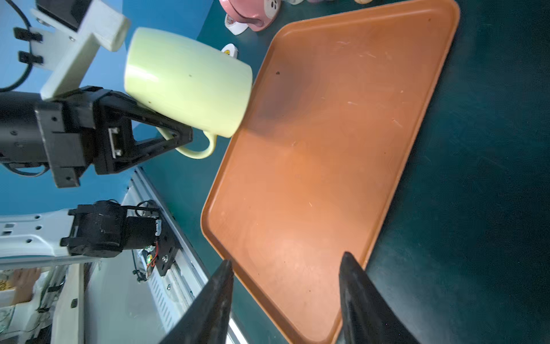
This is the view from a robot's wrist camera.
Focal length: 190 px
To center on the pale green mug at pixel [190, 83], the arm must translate left.
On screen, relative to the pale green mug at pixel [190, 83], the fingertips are lower.
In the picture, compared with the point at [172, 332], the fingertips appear higher.
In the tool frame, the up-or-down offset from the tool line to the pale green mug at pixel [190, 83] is 6.8 centimetres up.
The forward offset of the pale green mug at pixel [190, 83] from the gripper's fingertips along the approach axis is 12.1 centimetres.
